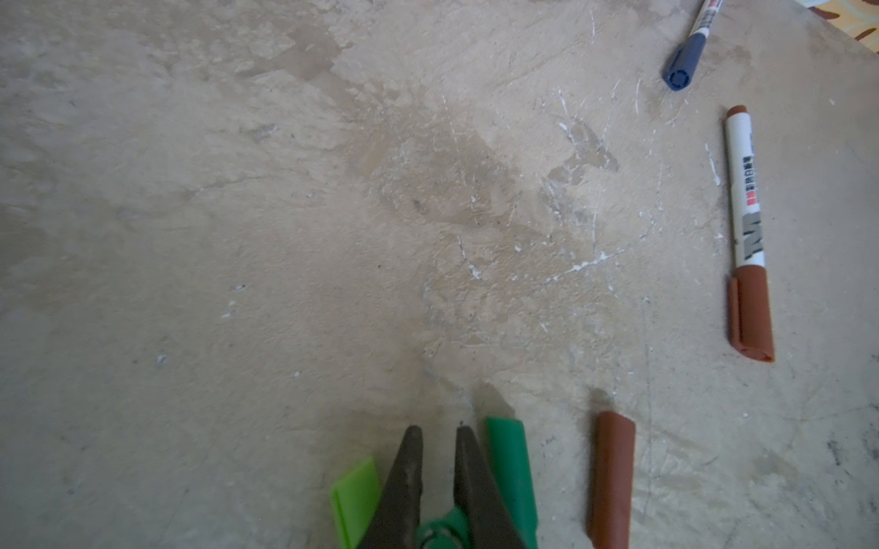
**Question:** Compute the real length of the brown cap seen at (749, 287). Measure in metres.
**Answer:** Approx. 0.041 m

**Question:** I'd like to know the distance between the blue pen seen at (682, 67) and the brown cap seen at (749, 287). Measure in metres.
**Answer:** Approx. 0.123 m

